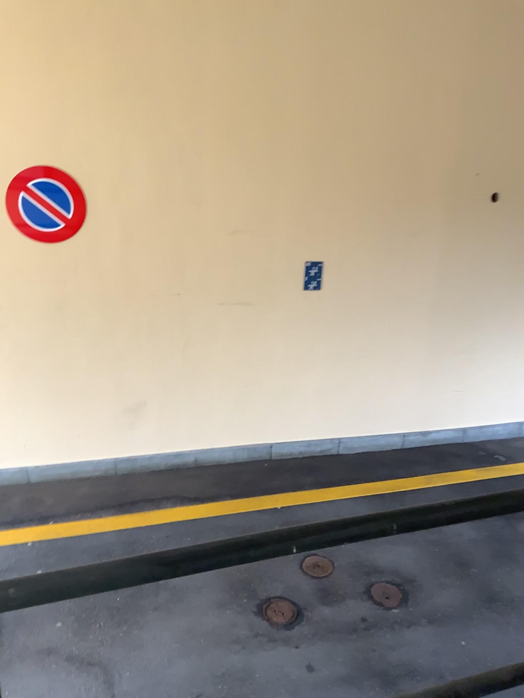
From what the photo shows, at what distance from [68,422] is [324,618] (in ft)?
7.56

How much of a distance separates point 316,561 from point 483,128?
3396 millimetres

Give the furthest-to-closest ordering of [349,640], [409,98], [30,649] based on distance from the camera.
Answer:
[409,98], [349,640], [30,649]

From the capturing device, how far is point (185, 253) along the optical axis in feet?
13.6

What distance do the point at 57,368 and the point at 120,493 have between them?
103 cm

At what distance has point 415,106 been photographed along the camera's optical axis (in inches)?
166

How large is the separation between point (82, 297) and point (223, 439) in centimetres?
158

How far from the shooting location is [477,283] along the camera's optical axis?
479cm

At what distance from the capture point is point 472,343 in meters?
4.93

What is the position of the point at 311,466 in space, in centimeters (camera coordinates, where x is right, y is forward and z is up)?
(41, 477, -103)

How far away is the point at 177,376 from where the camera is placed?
442 centimetres

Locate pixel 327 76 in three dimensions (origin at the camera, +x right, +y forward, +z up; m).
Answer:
(0.46, 4.00, 1.84)

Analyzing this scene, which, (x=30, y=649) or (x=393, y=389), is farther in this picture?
(x=393, y=389)

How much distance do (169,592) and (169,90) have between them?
3.13 metres

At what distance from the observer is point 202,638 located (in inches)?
119

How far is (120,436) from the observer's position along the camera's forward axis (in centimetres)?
444

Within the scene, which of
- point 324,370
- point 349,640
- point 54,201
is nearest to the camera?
point 349,640

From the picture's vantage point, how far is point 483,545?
3896 mm

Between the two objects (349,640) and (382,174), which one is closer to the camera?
(349,640)

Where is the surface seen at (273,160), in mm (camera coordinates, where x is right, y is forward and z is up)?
(85, 4090, 1279)

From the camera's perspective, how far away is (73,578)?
842 mm

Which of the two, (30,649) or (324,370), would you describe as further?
(324,370)

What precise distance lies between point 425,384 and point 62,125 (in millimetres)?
3437
